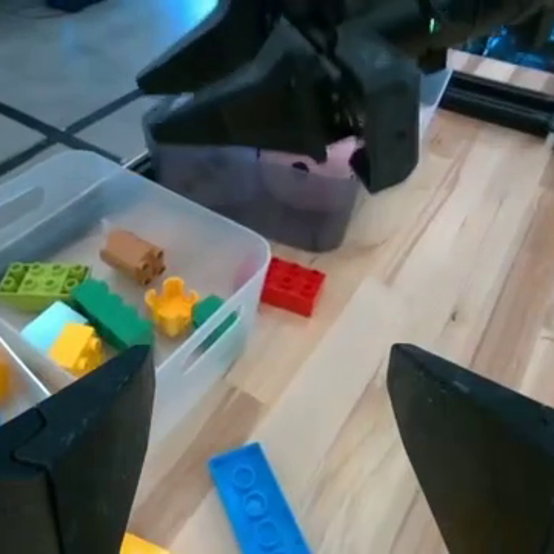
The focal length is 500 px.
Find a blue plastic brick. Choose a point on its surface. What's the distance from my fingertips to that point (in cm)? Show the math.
Where the fingertips would meet: at (280, 369), depth ≈ 11.0 cm
Blue plastic brick: at (256, 507), depth ≈ 27.4 cm
Ahead = object depth - fingertip depth = 27.4 - 11.0 = 16.4 cm
Right of the fingertips ≈ 0.2 cm
Down from the fingertips ≈ 10.5 cm
Total distance = sqrt(ahead^2 + right^2 + down^2) = sqrt(16.4^2 + 0.2^2 + 10.5^2) = 19.5 cm
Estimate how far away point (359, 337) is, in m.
0.368
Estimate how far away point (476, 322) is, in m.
0.380
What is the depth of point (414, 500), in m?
0.286
